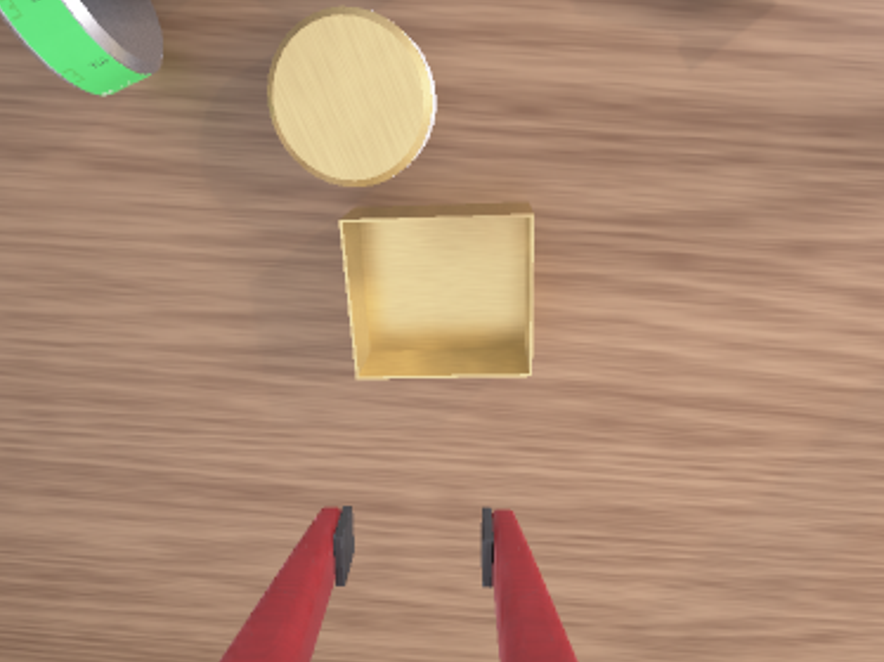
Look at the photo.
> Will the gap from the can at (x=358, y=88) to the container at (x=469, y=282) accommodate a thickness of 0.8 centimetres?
yes
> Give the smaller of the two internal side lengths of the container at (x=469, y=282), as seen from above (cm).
~8.9 centimetres
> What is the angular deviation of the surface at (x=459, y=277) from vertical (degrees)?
~90 degrees
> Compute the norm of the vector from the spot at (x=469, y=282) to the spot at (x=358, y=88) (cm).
~12.6 centimetres
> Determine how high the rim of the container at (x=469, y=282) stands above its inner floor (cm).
~4.2 centimetres
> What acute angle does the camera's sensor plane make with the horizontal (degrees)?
~20 degrees
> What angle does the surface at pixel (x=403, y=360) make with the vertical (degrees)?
~2 degrees
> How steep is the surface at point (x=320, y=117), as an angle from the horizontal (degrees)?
~0 degrees
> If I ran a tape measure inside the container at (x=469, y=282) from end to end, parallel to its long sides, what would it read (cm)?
~10.0 centimetres
